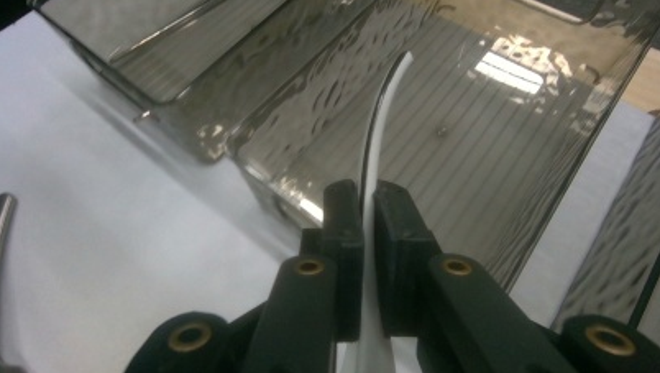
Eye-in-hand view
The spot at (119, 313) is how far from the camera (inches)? 9.1 inches.
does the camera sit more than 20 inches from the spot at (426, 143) Nope.
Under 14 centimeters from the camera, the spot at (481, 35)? Nope.
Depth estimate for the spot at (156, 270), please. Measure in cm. 24.1 centimeters.
